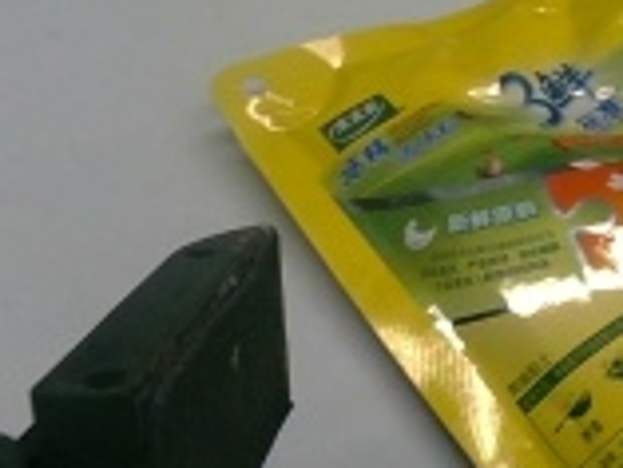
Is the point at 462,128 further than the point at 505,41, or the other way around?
the point at 505,41

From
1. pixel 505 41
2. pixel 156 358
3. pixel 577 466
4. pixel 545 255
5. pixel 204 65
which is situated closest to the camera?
pixel 156 358

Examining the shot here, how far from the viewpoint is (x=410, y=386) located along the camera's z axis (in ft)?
0.585

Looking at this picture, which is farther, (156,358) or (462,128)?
(462,128)

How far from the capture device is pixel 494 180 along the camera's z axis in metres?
0.197

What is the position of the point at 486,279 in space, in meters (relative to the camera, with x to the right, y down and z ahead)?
(0.038, 0.010, 0.182)

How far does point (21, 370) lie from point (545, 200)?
0.116 meters

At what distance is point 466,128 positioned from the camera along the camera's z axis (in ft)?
0.685

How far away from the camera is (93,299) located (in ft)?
0.666

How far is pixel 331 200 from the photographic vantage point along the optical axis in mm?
204

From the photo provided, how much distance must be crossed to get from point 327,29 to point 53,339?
0.124 metres

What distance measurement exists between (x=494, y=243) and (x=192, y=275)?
0.355 ft

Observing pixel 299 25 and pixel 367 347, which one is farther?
pixel 299 25

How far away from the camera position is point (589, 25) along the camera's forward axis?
0.760 ft

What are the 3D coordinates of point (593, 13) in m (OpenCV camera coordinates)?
(0.080, -0.063, 0.234)

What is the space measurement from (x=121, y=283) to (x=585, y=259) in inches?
4.07

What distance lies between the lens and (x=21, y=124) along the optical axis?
0.245 m

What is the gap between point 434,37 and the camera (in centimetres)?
23.5

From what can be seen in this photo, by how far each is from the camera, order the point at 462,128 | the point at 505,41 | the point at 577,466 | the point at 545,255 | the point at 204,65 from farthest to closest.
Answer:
the point at 204,65, the point at 505,41, the point at 462,128, the point at 545,255, the point at 577,466

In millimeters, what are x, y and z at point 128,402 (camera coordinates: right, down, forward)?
(-13, 13, 70)

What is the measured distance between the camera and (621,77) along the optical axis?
218mm

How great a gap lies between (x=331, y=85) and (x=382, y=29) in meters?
0.025

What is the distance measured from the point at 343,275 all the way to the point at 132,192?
0.063m
